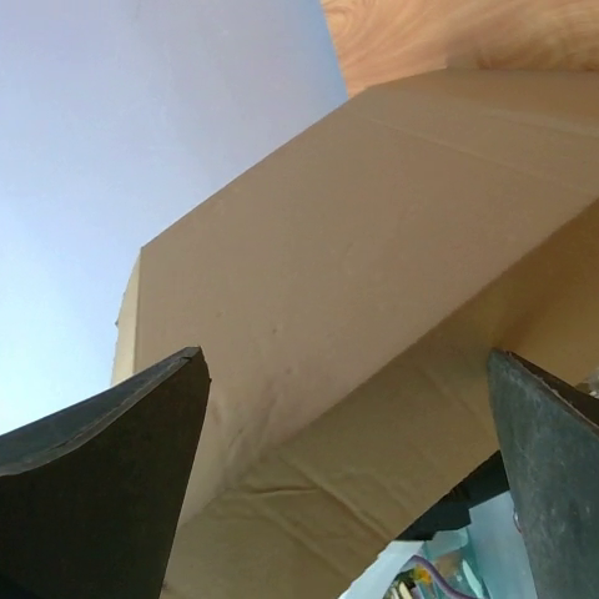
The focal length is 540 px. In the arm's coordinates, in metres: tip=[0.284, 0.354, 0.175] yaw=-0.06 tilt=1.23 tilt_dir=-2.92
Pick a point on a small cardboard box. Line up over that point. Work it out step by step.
Small cardboard box: at (484, 215)
Going straight down, the gripper lands at: (331, 361)
Error right in the image ≈ -0.023 m (measured in the arm's xy plane; from this camera angle, the point appears right of the landing spot)
Error up in the image ≈ 0.010 m
Image right, in the arm's axes = (cos(yaw), sin(yaw)) = (cos(-0.06), sin(-0.06)) = (0.998, -0.060)
Image up, in the arm's axes = (-sin(yaw), cos(yaw)) = (0.060, 0.998)
Move = error right × image right + error up × image up = -0.023 × (0.998, -0.060) + 0.010 × (0.060, 0.998) = (-0.022, 0.011) m
Target = tip + move = (0.284, 0.354) + (-0.022, 0.011) = (0.262, 0.365) m
Distance to move = √((-0.022)² + 0.011²) = 0.025 m
Lined up before moving (within 0.02 m)? 0.025 ≥ 0.02, so no
